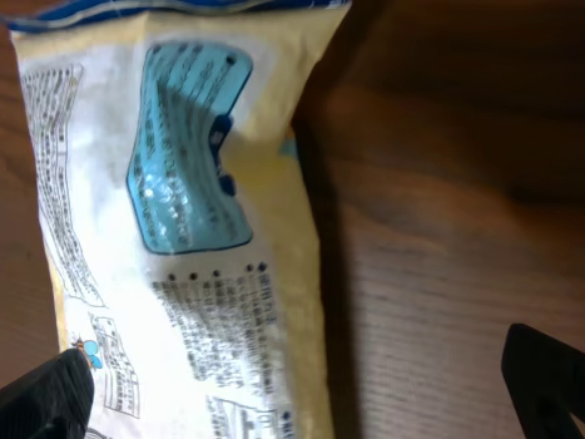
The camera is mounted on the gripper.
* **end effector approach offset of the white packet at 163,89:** 3.8 cm.
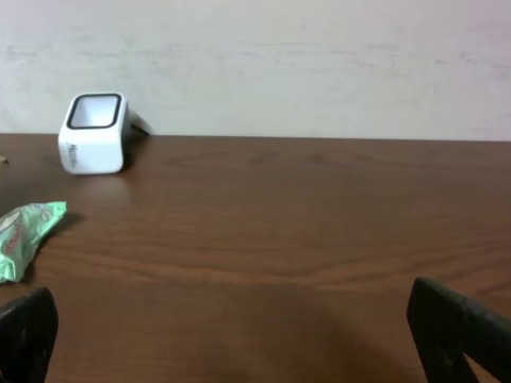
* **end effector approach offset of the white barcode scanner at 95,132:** 38.8 cm.
